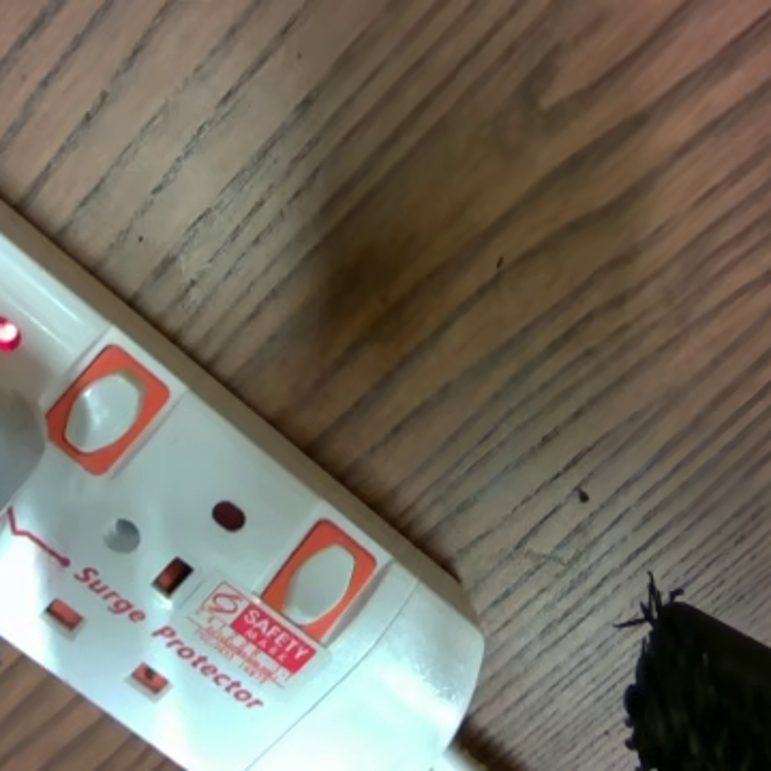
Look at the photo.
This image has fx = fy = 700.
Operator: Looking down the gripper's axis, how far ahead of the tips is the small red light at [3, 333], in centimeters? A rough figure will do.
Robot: 5 centimeters
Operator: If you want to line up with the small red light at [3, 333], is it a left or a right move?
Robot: left
